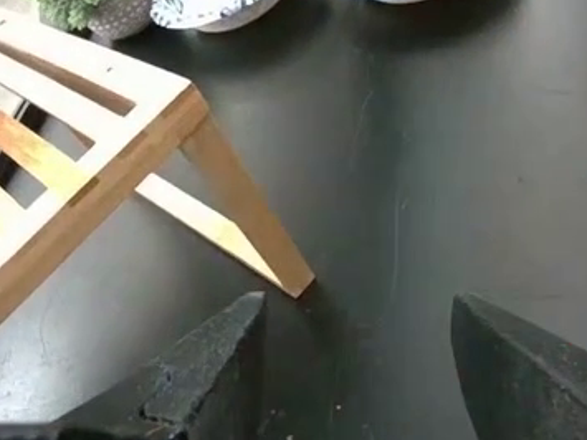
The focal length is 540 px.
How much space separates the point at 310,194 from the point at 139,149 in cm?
18.5

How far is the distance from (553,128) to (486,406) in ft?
0.999

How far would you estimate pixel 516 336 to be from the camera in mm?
82

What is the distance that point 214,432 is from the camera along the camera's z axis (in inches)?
2.74

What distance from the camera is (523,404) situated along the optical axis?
0.076 meters

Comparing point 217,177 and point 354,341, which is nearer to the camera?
point 217,177

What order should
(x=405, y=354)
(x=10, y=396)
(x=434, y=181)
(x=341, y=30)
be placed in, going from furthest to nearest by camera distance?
(x=341, y=30)
(x=10, y=396)
(x=434, y=181)
(x=405, y=354)

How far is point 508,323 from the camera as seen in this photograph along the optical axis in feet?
0.289

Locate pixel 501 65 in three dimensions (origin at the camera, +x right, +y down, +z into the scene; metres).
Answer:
(0.155, -0.115, 0.391)

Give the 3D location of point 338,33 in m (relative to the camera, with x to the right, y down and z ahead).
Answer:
(0.041, -0.169, 0.485)

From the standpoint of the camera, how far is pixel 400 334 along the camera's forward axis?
0.306 metres

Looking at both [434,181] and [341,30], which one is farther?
[341,30]

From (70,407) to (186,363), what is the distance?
341 mm

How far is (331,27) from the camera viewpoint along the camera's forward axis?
49.5cm

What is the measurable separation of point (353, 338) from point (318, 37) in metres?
0.297

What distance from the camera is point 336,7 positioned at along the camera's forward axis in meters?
0.509

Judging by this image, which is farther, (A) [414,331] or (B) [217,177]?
(A) [414,331]

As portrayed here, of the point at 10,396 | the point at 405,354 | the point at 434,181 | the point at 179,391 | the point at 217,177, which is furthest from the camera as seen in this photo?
the point at 10,396

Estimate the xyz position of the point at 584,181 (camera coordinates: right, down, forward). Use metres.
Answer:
(0.175, -0.023, 0.315)

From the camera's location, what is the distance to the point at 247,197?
0.282m

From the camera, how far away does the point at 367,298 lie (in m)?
0.327

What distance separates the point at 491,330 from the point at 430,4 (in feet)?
1.434

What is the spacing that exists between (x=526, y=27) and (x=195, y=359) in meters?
0.415
